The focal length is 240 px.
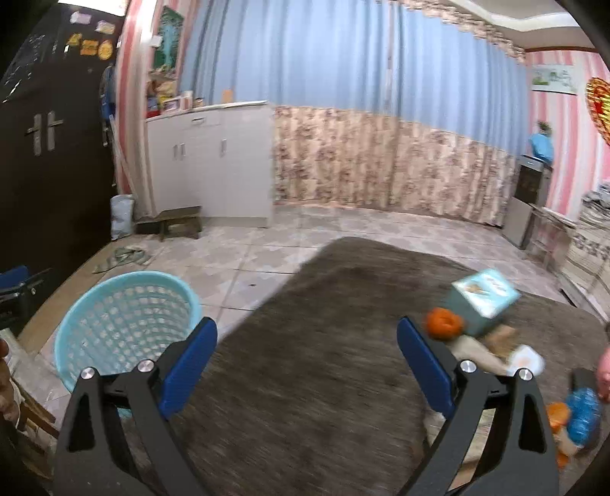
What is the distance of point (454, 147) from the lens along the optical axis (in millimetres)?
1925

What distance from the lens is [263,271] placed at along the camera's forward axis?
127.6 cm

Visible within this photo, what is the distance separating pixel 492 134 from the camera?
1747mm

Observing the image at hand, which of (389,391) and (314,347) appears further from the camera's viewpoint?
(314,347)

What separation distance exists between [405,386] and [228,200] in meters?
1.696

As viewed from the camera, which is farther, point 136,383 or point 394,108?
point 394,108

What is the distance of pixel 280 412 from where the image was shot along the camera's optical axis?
0.582ft

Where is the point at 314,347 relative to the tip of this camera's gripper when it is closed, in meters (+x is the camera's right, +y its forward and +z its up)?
(0.009, 0.118, -0.071)

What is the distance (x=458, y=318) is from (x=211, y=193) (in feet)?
5.684

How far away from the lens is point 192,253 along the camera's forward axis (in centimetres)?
138.4

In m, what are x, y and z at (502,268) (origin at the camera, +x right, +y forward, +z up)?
(1.641, 1.441, -0.146)

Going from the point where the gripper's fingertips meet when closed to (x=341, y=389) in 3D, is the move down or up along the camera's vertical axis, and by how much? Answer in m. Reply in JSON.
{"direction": "down", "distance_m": 0.101}

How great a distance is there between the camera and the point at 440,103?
171.5 centimetres

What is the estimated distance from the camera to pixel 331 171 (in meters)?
2.156

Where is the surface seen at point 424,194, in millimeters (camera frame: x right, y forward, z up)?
(1266, 2226, 604)

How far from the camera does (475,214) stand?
2228 mm

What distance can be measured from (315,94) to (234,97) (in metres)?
0.730

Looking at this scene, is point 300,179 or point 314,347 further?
point 300,179

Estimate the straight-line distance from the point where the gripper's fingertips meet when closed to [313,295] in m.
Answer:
0.197

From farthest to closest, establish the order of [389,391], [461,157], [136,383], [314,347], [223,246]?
[461,157]
[223,246]
[314,347]
[389,391]
[136,383]

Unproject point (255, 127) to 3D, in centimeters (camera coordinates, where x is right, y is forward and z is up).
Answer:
(-33.8, 140.6, 83.2)

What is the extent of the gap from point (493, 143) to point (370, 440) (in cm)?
295.0

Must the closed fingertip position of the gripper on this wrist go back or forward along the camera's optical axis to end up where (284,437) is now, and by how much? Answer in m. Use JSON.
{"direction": "forward", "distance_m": 0.025}

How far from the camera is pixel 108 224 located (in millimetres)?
1415

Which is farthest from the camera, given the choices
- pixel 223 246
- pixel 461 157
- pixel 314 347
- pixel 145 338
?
pixel 461 157

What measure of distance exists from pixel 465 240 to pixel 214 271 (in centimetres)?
211.8

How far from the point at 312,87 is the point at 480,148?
1885mm
